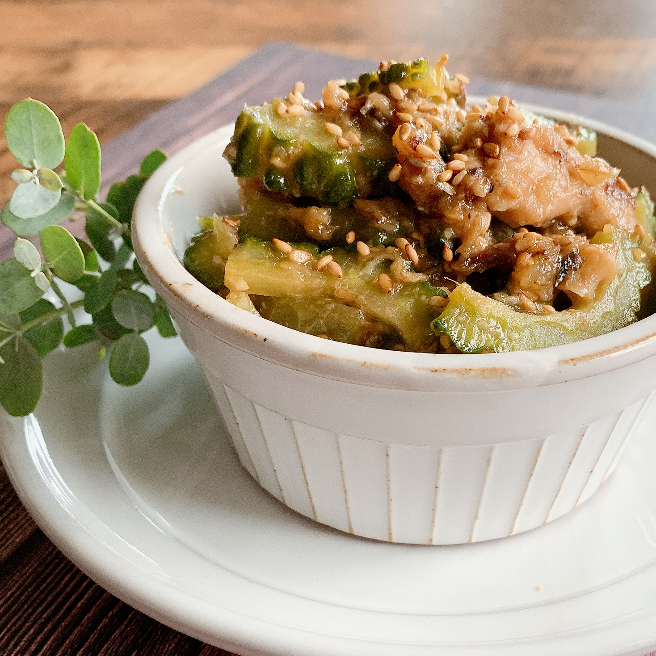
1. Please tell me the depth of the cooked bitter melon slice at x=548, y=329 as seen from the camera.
18.2cm
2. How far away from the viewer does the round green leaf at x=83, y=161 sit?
21.9cm
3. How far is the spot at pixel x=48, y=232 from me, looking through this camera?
21.2cm
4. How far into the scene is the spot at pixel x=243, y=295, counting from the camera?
19.0cm
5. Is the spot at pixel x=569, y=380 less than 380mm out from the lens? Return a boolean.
true
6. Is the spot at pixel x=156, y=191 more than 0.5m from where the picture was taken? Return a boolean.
false
